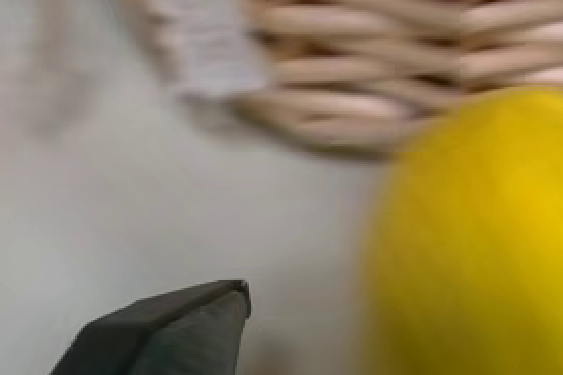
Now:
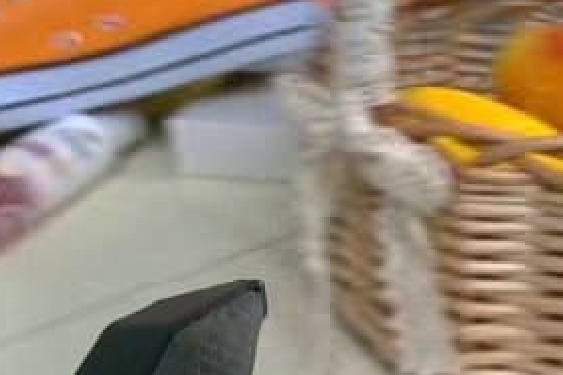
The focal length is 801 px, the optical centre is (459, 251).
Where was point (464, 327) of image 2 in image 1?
[275, 10]
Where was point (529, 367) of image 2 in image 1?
[395, 90]
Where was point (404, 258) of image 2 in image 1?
out of view
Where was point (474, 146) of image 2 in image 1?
out of view
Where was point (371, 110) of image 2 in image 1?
out of view
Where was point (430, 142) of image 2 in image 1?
out of view
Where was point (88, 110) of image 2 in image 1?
out of view
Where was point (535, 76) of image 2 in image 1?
out of view
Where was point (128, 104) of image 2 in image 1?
out of view
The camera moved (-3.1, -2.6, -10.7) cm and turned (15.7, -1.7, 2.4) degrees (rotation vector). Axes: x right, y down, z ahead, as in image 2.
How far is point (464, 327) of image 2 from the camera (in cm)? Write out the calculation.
In image 1: (275, 10)
Lens distortion: small
With the camera's turn undone = (275, 10) rotated by (-15.7, 1.7, -2.4) degrees = (302, 244)
Parallax in x = 302 − 464 = -162 px
Pixels from centre = 302 − 459 = -157 px
Depth = (focal length × move right − pixels from centre × move ahead) / parallax = (801 × (-3.1) − (-157) × (-10.7)) / (-162) = (-2483.1 − 1679.9) / (-162) = -4163 / (-162) = 25.7 cm
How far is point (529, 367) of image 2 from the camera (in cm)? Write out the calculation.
In image 1: (395, 90)
Lens distortion: small
With the camera's turn undone = (395, 90) rotated by (-15.7, 1.7, -2.4) degrees = (418, 314)
Parallax in x = 418 − 529 = -111 px
Pixels from centre = 418 − 459 = -41 px
Depth = (focal length × move right − pixels from centre × move ahead) / parallax = (801 × (-3.1) − (-41) × (-10.7)) / (-111) = (-2483.1 − 438.7) / (-111) = -2921.8 / (-111) = 26.3 cm
